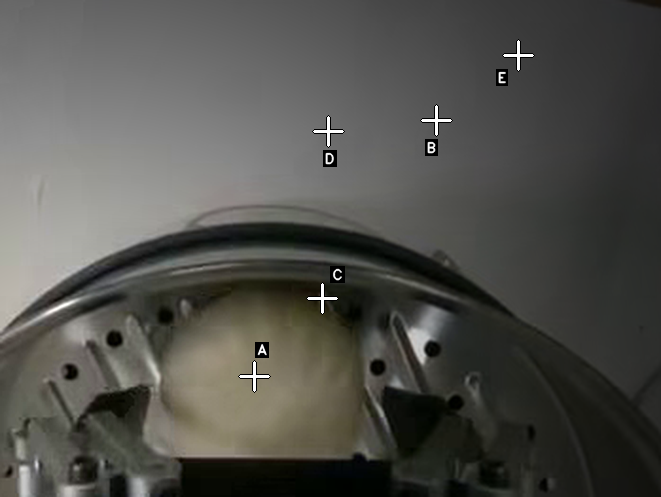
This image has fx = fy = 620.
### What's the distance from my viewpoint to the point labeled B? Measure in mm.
Approximately 392 mm.

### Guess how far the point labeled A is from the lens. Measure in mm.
Approximately 212 mm.

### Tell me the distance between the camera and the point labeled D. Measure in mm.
Approximately 383 mm.

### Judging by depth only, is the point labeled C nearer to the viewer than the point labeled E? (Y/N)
Y.

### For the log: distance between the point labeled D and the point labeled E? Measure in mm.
Approximately 122 mm.

